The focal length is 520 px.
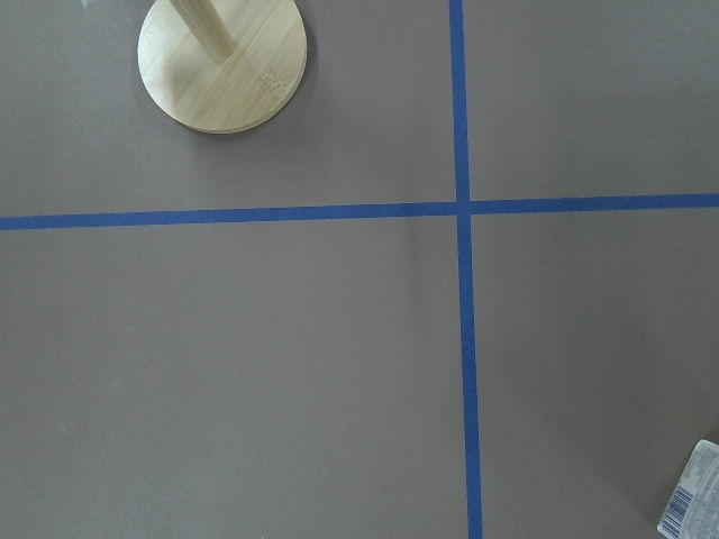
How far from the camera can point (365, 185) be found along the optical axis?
0.383 m

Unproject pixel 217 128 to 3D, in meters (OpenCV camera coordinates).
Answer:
(-0.104, -0.105, 0.380)

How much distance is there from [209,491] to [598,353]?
0.967ft

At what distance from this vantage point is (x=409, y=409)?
0.373m

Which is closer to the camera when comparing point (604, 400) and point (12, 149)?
point (604, 400)

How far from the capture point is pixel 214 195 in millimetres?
390

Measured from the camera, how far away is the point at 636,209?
1.219ft

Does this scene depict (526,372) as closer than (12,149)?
Yes

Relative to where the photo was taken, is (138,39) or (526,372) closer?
(526,372)

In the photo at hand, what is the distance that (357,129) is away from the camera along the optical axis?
0.386 meters

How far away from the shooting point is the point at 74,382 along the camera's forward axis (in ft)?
1.273

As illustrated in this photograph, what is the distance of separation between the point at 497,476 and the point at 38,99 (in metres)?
0.444

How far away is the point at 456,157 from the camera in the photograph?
0.381 m

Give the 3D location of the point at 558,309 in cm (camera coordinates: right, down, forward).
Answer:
(14.1, 2.6, 37.1)

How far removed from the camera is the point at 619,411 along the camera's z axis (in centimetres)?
36.5

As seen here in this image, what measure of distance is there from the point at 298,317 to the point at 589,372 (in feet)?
0.689

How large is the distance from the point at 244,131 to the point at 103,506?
0.295 meters

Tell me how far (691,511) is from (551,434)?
0.319 feet

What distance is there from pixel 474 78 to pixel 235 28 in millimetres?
179

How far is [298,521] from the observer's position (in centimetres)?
37.3

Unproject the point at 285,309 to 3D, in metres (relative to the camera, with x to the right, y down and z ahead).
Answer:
(-0.054, 0.027, 0.382)
